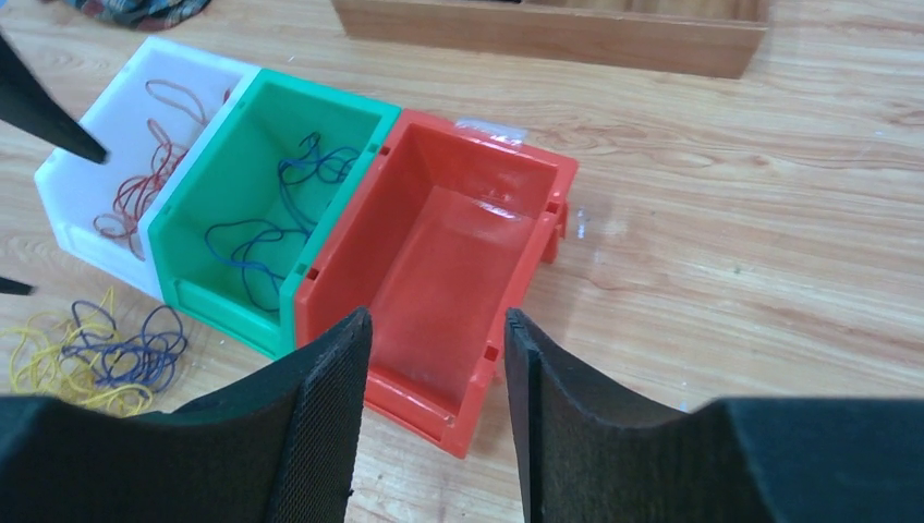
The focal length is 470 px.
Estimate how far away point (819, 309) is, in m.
0.293
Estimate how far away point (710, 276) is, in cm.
31.2
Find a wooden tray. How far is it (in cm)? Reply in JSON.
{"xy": [694, 37], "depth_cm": 34.0}
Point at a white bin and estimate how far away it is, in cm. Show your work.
Location: (78, 184)
Edges: (87, 262), (180, 44)
Size in the image = √((180 - 87)² + (262 - 44)²) = 237 px
True size ≈ 18.5 cm
Distance from the camera = focal length × true size / size in the image = 470 × 18.5 / 237 = 36.7 cm
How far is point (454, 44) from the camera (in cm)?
41.6
